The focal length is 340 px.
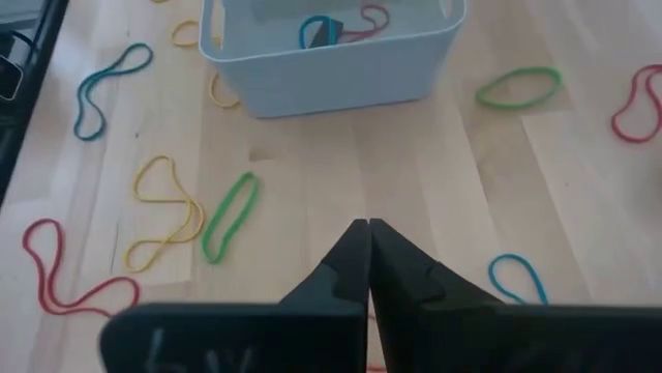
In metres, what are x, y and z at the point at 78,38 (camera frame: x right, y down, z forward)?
(-0.288, -0.167, 0.382)

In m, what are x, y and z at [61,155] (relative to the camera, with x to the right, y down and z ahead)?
(-0.254, -0.027, 0.316)

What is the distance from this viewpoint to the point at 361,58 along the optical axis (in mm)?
242

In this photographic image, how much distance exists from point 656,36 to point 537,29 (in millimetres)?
98

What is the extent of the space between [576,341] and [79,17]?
53.4 cm

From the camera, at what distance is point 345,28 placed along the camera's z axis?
0.341m

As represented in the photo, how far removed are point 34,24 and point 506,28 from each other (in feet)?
1.733

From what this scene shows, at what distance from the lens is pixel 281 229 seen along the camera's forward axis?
266mm

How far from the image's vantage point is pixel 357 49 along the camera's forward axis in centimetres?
23.3

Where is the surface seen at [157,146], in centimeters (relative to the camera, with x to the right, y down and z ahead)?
(-15.8, -3.5, 31.0)

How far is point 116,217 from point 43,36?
0.881 feet

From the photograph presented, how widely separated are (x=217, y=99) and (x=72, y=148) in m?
0.145

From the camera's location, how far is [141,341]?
0.035 m

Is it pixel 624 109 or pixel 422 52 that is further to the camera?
pixel 624 109

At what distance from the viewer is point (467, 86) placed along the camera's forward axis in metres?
0.303

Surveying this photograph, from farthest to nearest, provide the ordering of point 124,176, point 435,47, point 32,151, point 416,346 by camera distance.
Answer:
point 32,151, point 124,176, point 435,47, point 416,346

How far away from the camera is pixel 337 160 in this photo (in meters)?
0.286

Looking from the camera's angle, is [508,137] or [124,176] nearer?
[508,137]

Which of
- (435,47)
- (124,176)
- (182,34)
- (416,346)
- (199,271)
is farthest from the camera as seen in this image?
(182,34)

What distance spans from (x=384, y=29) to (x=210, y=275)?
10.99 inches

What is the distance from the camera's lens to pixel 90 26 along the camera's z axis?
0.390 metres

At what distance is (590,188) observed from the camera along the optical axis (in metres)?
0.254

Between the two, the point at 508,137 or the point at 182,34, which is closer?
the point at 508,137
